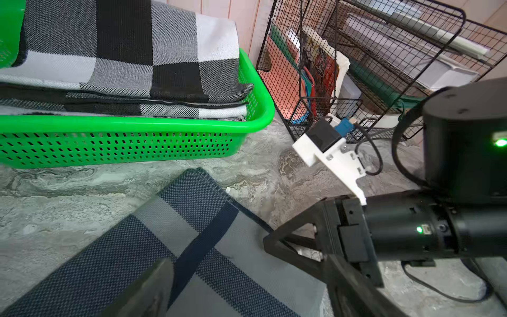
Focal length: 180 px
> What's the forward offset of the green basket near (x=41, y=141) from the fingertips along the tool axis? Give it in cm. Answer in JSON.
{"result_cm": 10.4}
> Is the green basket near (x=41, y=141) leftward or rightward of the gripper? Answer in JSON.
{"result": "left"}
